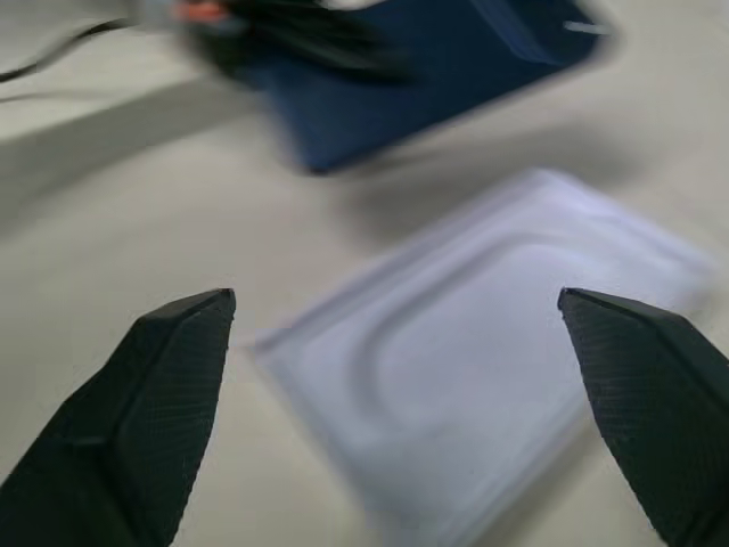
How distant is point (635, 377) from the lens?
0.244ft

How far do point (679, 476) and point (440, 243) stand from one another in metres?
0.17

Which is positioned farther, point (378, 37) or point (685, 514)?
point (378, 37)

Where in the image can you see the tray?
(502, 375)

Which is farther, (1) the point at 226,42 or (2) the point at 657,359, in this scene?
(1) the point at 226,42

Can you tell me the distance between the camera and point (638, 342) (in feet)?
0.24

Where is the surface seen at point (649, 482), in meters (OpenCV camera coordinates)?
(0.046, 0.033, 0.071)

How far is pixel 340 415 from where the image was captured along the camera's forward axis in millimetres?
169

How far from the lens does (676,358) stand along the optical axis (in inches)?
2.57

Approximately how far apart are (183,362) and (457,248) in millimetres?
170

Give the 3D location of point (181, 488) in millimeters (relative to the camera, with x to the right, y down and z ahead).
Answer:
(-28, 35, 71)

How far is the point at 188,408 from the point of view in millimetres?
74

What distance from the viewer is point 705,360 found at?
6.4cm

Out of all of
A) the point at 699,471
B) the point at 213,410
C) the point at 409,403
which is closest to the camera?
the point at 699,471

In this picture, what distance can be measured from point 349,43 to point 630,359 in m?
0.17

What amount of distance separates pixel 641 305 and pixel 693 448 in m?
0.03

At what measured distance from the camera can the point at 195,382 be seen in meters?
0.08

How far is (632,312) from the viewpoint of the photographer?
0.252ft
